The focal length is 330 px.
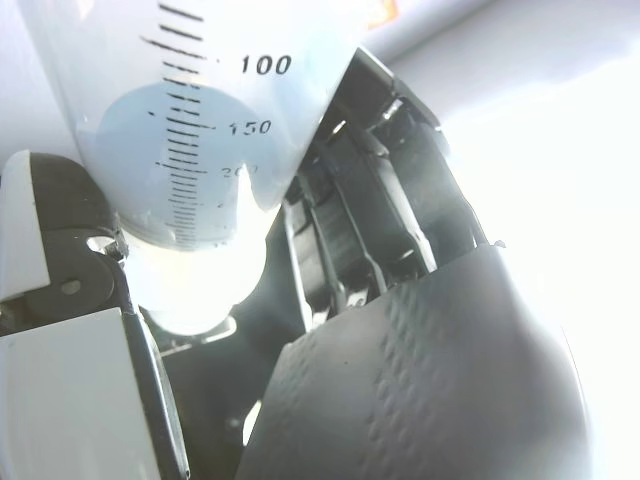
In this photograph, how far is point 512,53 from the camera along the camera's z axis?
1.043 ft

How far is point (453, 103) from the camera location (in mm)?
355

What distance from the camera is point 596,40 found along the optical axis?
0.275 m

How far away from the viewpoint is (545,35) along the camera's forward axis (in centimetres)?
29.8

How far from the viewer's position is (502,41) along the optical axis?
0.323 metres

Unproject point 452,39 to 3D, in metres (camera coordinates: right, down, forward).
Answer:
(0.119, -0.235, 0.355)

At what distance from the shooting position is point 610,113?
275 millimetres

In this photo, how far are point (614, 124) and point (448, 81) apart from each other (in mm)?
163

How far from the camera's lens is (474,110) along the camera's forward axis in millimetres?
343

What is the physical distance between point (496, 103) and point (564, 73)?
2.36 inches

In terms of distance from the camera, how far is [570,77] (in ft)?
0.949

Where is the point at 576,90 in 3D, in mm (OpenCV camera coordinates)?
(208, -146, 288)

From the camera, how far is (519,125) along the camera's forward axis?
0.319m

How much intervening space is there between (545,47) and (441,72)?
0.101 m

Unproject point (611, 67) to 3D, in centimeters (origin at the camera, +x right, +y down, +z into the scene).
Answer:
(22.7, -15.9, 27.1)
